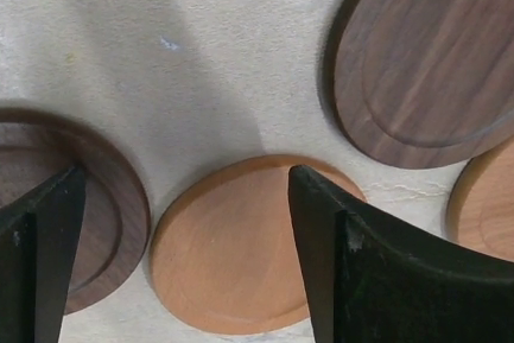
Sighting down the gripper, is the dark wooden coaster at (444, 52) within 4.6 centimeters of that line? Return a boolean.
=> false
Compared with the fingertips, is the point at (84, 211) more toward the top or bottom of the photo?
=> bottom
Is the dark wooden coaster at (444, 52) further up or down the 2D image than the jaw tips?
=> up
